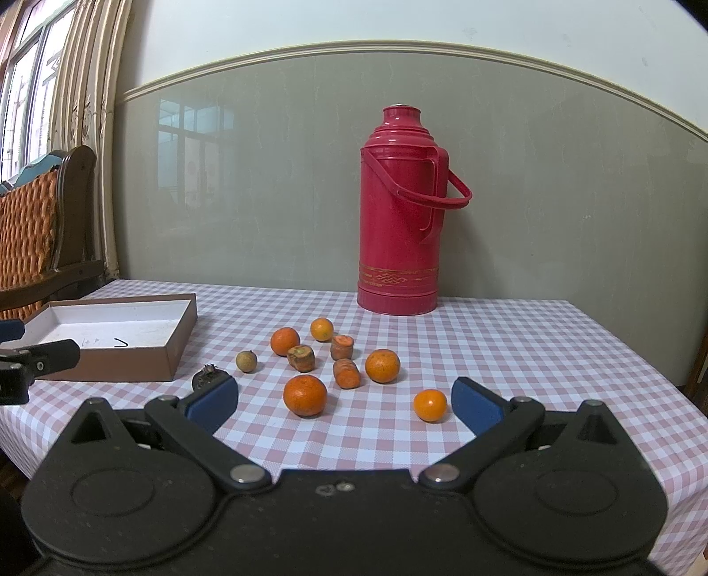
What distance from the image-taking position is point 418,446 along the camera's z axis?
26.6 centimetres

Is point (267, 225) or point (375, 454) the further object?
point (267, 225)

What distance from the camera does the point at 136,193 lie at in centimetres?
75.6

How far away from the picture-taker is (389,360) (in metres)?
0.360

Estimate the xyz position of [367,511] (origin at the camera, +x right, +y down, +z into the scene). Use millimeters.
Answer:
(4, 35, 47)

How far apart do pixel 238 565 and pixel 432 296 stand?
1.906 feet

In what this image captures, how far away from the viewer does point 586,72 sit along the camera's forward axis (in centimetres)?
49.5

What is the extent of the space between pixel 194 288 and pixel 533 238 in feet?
2.550

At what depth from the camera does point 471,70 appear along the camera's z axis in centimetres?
55.2

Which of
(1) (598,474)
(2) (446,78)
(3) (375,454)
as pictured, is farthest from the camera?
(2) (446,78)

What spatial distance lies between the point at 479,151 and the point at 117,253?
1.006 m

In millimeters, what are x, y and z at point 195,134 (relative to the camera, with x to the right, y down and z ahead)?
(-372, -411, 686)

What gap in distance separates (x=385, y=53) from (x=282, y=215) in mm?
439

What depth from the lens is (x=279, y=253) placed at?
740 mm

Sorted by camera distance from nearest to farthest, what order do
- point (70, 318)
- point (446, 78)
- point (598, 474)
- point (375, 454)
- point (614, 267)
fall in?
1. point (598, 474)
2. point (375, 454)
3. point (70, 318)
4. point (446, 78)
5. point (614, 267)

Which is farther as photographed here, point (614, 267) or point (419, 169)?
point (614, 267)

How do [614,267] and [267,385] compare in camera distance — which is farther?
[614,267]

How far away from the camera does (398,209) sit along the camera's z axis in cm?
52.3

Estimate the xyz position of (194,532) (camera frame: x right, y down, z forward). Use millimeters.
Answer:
(-23, 36, 38)

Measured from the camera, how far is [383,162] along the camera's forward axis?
20.02 inches

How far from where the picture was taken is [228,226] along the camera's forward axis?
0.742 metres

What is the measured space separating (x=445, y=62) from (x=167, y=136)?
2.309ft

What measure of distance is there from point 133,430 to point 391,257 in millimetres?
509
